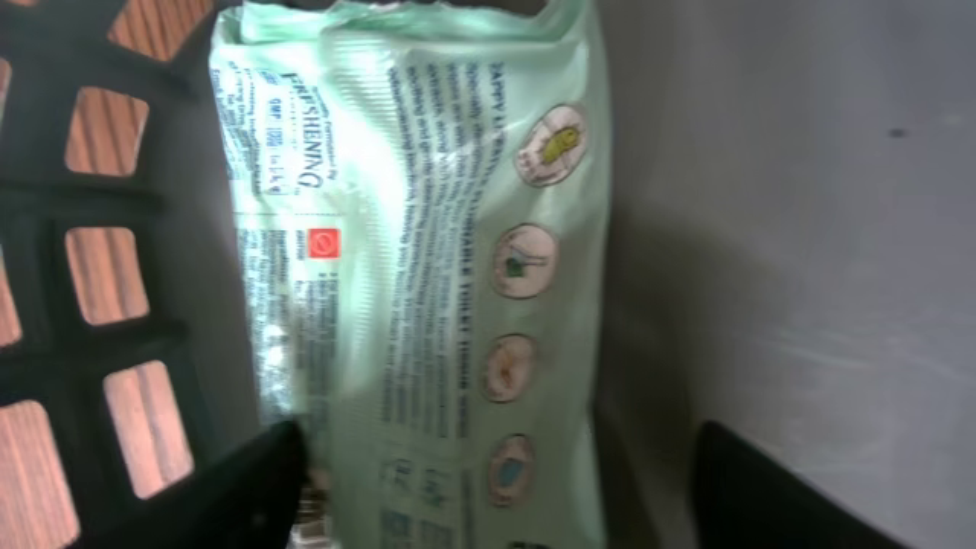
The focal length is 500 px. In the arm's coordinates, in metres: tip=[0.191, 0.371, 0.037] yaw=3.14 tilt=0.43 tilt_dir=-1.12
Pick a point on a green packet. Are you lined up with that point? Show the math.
Green packet: pixel (415, 115)
Going straight down, the gripper lands at: (485, 451)
Offset right in the picture ≈ -0.006 m
Offset up in the picture ≈ 0.059 m
Picture right, in the arm's axes = (cos(yaw), sin(yaw)) = (cos(3.14), sin(3.14)) = (-1.000, 0.002)
Picture up, in the arm's axes = (-sin(yaw), cos(yaw)) = (-0.002, -1.000)
Move = offset right * picture right + offset up * picture up = -0.006 * (-1.000, 0.002) + 0.059 * (-0.002, -1.000) = (0.006, -0.059) m
Target = tip + move = (0.191, 0.371) + (0.006, -0.059) = (0.197, 0.312) m
Distance to move = sqrt(0.006^2 + (-0.059)^2) = 0.059 m
Lined up (within 0.02 m)? 0.059 >= 0.02, so no
